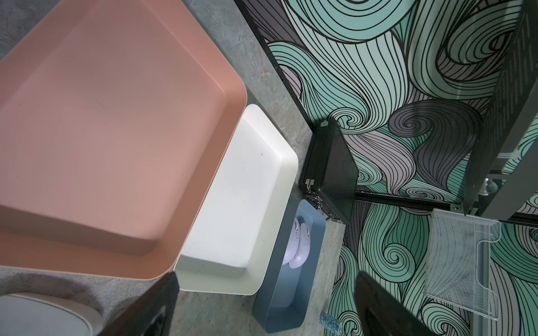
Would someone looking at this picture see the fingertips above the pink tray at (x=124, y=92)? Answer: No.
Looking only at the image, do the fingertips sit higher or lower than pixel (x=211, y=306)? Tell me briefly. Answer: In the image, the fingertips appear higher than pixel (x=211, y=306).
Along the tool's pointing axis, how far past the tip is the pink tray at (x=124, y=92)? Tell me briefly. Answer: Roughly 16.1 cm.
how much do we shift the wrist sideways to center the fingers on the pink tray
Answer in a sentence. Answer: I'd say 15.6 cm to the left.
